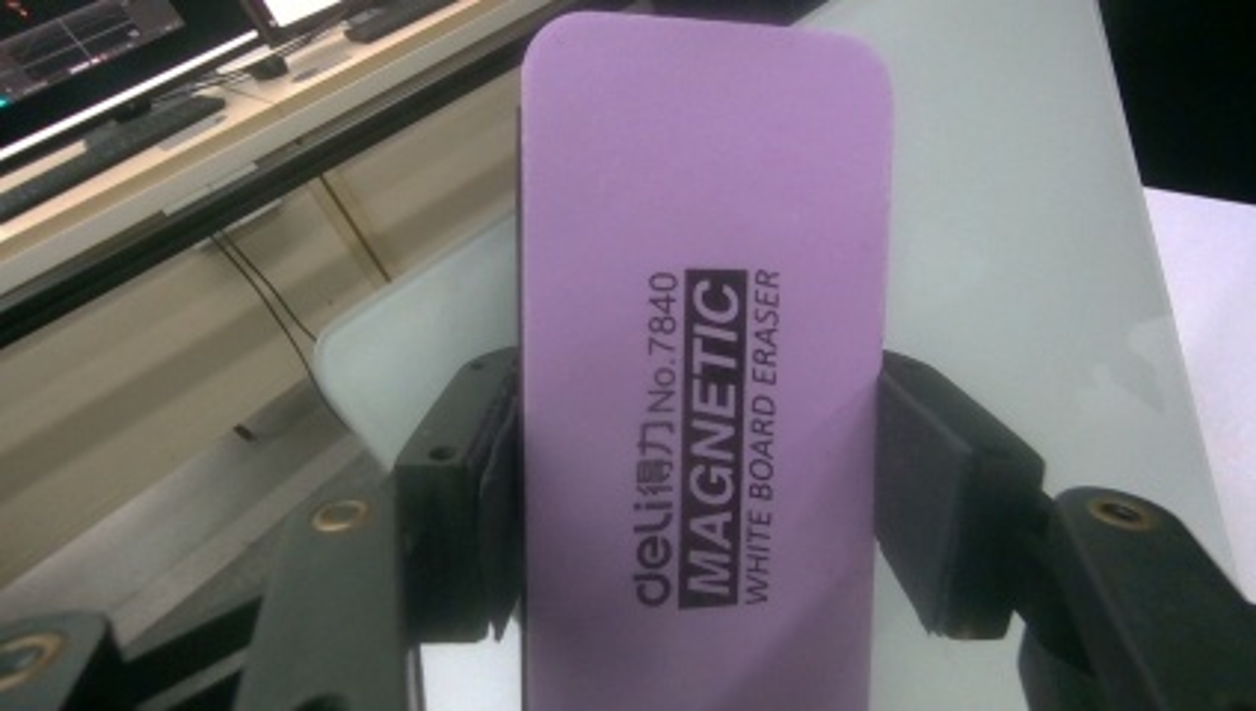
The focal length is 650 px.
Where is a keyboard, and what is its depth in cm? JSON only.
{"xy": [137, 134], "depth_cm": 129.2}
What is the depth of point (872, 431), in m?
0.083
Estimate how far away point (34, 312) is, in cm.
82.6
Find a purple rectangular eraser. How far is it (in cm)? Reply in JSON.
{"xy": [709, 125], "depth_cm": 7.9}
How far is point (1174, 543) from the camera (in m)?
0.061
